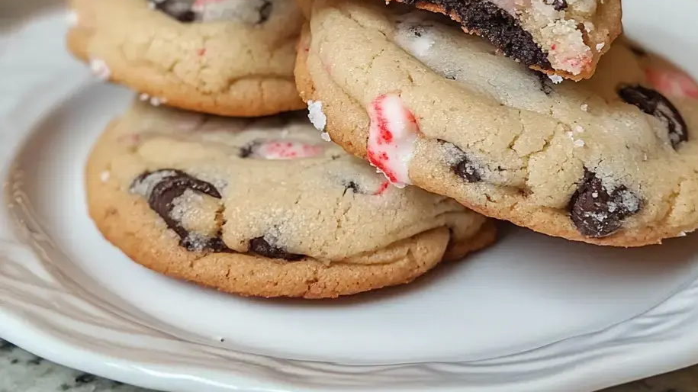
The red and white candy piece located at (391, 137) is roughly 8 mm across.
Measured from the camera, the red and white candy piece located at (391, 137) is 229 mm away.
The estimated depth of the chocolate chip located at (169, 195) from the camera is 244 mm.
